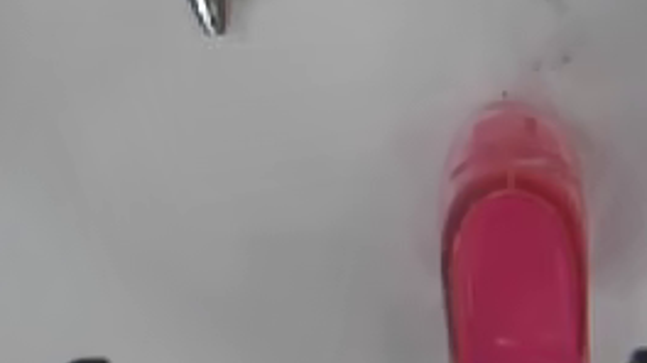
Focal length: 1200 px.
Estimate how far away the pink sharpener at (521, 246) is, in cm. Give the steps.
Physical size ≈ 1.9 cm
Edges: (442, 246), (589, 246)
Apparent size = 589 - 442 = 147 px
Depth = focal length * physical size / apparent size = 1200 * 1.9 / 147 = 15.5 cm
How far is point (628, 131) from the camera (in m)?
0.185
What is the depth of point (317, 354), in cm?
20.0
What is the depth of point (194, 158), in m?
0.194
